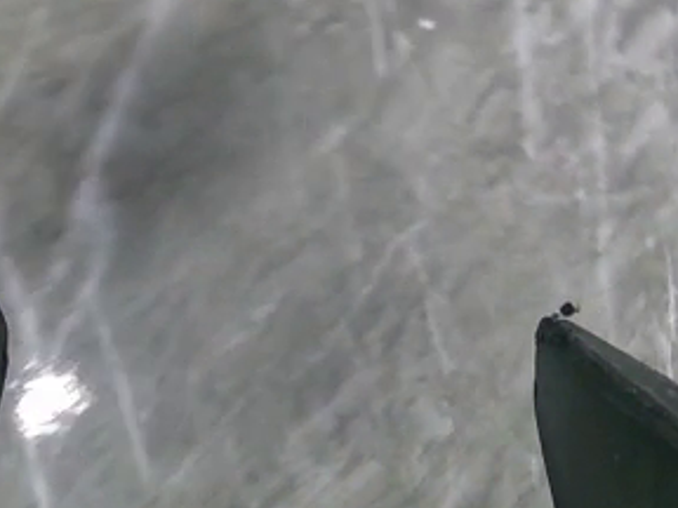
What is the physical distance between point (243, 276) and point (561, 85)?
0.130m

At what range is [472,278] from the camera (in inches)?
12.39

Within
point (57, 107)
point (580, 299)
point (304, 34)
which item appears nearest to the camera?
point (57, 107)

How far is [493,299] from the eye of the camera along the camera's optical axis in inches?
12.58

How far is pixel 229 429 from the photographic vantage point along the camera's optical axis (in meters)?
0.287

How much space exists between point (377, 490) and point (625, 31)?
182mm

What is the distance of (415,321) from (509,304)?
0.121 feet

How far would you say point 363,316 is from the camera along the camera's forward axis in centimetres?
30.0

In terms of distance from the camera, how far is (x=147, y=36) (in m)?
0.260

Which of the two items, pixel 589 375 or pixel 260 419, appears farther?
pixel 260 419

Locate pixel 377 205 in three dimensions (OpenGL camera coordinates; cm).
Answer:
(1.2, 1.6, -29.7)

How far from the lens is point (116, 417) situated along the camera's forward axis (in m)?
0.271

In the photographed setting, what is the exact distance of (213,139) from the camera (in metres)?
0.272

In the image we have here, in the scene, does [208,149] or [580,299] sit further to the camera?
[580,299]

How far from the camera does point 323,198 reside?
289mm

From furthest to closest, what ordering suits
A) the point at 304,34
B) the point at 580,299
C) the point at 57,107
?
the point at 580,299, the point at 304,34, the point at 57,107

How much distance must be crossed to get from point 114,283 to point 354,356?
0.082 meters

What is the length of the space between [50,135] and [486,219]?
0.477 ft

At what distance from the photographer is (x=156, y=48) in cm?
26.2

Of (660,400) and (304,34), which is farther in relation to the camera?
(304,34)

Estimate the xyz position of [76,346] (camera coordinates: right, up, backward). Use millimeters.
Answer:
(-76, -27, -264)

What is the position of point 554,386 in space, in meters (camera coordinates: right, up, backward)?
(0.032, -0.020, -0.140)

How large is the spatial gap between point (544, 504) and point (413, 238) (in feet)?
0.376
